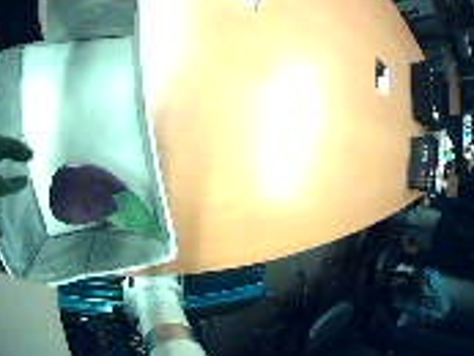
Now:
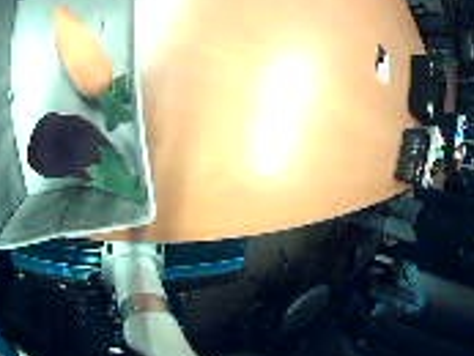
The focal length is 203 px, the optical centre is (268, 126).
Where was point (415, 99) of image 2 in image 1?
[418, 107]
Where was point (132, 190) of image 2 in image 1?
[153, 228]
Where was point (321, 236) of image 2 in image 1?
[340, 253]
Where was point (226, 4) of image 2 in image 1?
[225, 40]
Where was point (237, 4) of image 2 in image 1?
[235, 38]
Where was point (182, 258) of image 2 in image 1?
[204, 288]
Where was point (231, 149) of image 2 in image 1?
[243, 179]
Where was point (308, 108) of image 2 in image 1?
[314, 130]
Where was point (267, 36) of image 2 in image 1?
[267, 67]
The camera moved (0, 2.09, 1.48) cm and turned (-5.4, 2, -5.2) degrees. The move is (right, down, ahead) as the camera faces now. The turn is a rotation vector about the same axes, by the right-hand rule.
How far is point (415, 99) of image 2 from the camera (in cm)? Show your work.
In image 1: (418, 107)
Lens distortion: too large to triangulate
Estimated depth ≈ 115.5 cm
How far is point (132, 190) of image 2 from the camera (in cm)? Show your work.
In image 1: (153, 228)
Lens distortion: too large to triangulate
Estimated depth ≈ 22.5 cm
